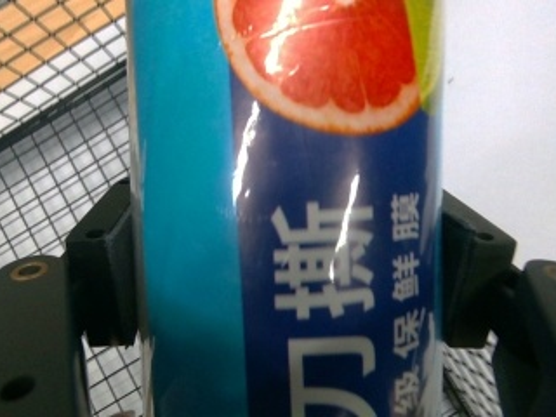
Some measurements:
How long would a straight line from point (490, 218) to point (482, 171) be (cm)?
2.5 cm

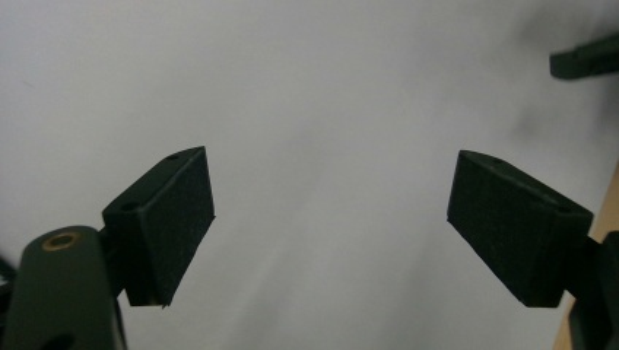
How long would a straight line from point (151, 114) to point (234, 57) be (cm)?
7.0 cm

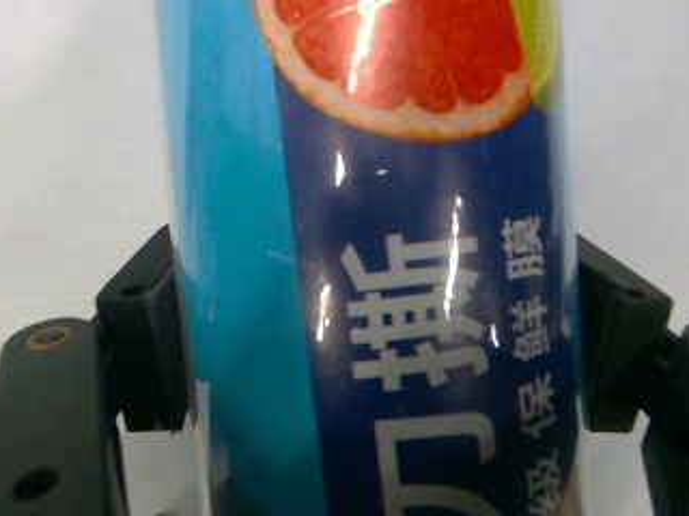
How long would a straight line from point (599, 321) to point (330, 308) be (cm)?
4.9 cm

